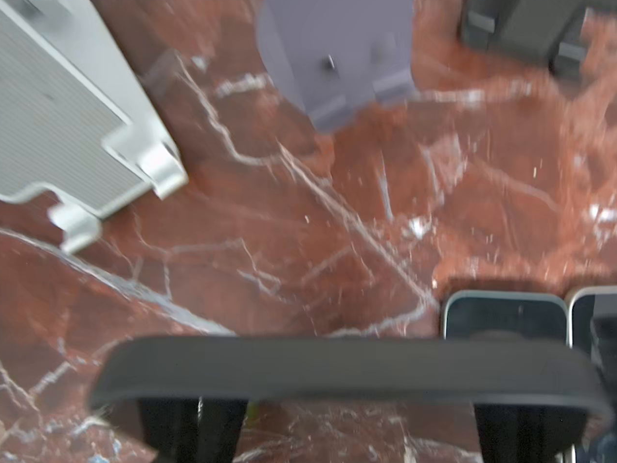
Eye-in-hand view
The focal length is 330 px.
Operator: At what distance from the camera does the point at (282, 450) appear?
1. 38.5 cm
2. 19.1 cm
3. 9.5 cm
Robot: 2
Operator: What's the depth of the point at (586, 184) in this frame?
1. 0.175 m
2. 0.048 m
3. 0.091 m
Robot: 1
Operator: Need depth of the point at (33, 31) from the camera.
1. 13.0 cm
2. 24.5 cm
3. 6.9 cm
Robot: 1
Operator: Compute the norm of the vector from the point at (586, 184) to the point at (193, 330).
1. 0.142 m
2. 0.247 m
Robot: 2
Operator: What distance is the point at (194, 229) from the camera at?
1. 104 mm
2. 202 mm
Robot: 2
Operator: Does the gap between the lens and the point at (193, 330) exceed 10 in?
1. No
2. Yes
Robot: 1
